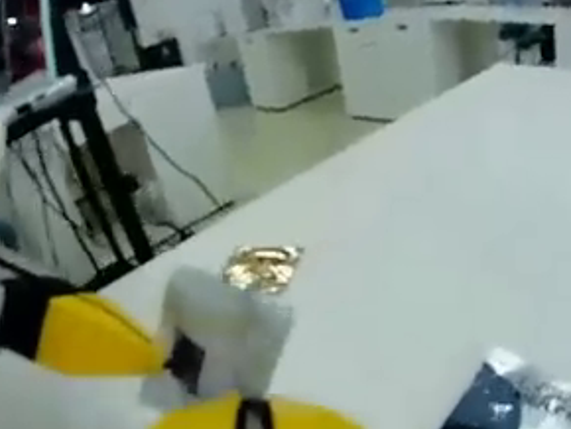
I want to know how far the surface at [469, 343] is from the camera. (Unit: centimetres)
From the viewpoint of this photo, the surface at [469, 343] is 23 centimetres away.
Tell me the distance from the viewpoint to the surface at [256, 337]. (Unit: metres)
From where the picture was taken, the surface at [256, 337] is about 0.12 metres away.
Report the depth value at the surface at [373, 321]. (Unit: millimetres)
Seen from the camera, the surface at [373, 321] lies at a depth of 268 millimetres.
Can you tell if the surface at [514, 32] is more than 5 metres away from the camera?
no
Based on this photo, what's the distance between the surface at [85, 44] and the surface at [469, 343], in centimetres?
The straight-line distance between the surface at [85, 44] and the surface at [469, 343] is 507 centimetres.
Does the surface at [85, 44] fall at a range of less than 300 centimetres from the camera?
no
